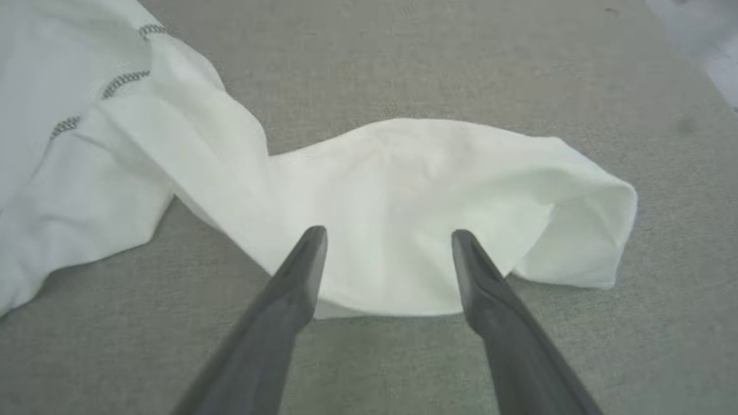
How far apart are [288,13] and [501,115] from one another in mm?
172

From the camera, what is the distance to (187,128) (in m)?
0.127

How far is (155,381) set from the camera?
0.455 feet

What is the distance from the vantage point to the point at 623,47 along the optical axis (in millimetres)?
241

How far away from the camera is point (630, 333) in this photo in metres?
0.153

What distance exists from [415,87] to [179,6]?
0.195m

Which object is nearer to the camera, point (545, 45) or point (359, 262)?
point (359, 262)

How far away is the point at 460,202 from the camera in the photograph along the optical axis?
14.6 cm

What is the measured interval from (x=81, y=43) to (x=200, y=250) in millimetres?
163

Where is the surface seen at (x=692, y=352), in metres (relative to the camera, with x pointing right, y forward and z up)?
(0.165, 0.150, -0.074)

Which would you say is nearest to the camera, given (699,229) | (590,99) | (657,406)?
(657,406)

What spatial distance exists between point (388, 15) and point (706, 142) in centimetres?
24.4

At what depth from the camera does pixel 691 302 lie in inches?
6.30

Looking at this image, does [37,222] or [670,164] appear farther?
[670,164]

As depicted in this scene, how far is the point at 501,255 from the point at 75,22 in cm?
28.8

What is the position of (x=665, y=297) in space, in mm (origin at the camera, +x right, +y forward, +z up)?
(159, 161, -48)

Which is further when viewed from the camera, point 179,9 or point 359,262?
point 179,9

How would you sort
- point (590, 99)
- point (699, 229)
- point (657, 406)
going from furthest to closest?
1. point (590, 99)
2. point (699, 229)
3. point (657, 406)

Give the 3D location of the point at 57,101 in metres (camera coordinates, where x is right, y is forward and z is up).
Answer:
(-0.183, 0.183, 0.063)

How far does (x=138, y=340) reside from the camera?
0.474 ft

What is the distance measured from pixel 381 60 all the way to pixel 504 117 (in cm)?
9.0

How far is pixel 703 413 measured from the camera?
13.9 cm

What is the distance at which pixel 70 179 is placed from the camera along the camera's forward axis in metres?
0.145
